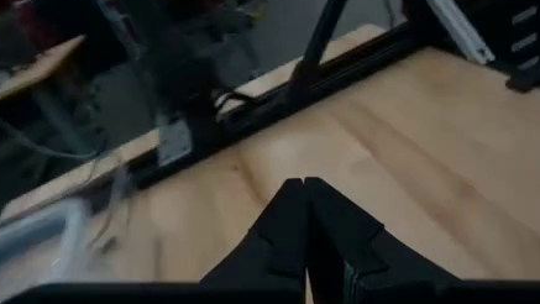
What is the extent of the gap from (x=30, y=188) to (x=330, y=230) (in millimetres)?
2983

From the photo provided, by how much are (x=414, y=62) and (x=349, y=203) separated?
558mm

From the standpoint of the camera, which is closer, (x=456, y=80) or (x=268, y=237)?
(x=268, y=237)

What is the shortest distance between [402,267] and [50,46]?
3266 mm

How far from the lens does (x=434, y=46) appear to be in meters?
0.599

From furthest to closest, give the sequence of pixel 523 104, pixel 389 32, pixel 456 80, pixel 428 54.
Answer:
pixel 389 32, pixel 428 54, pixel 456 80, pixel 523 104

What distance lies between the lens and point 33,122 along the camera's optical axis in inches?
99.71

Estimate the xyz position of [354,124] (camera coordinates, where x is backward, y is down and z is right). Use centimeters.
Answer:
(-52.3, -3.7, 10.9)

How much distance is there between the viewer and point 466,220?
0.353 m

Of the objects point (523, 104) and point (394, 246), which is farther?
point (523, 104)

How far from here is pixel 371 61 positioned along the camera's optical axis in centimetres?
60.6

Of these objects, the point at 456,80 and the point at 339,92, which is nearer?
the point at 456,80

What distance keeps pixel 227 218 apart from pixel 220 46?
9.412ft

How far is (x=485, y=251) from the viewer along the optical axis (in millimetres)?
324

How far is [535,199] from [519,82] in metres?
0.177

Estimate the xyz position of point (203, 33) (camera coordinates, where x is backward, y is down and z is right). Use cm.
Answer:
(-316.5, -95.2, -54.0)

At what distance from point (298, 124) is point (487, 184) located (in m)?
0.266

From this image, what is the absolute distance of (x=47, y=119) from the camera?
2.469 m

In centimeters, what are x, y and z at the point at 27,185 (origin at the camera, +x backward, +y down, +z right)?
(-264.6, 22.7, -162.5)

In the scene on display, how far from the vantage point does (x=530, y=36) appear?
0.644m

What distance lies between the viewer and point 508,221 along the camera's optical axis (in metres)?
0.337

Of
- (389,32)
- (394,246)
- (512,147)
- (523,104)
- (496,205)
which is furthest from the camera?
(389,32)

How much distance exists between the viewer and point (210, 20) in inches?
123.65
